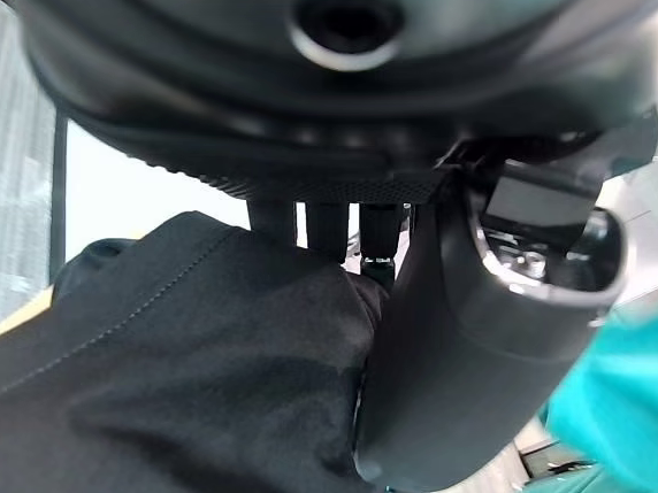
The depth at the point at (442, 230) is 6 centimetres.
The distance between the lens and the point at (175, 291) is 10 centimetres.
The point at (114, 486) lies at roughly 8 centimetres from the camera.
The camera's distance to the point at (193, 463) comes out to 8 centimetres.
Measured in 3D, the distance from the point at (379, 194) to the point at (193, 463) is 8 centimetres.
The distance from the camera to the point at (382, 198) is 8 centimetres.
